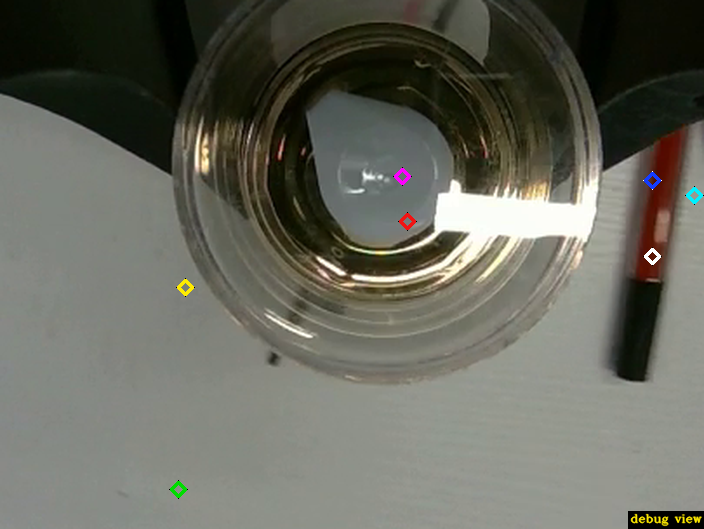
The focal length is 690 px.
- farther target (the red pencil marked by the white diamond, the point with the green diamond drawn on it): the point with the green diamond drawn on it
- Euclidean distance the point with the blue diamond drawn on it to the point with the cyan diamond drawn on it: 21 mm
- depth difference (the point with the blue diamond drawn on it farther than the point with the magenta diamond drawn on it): 172 mm
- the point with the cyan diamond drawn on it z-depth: 247 mm
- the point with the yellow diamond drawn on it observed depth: 264 mm
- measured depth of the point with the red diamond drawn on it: 66 mm
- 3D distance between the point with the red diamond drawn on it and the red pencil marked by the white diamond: 203 mm
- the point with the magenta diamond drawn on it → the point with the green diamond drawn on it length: 248 mm
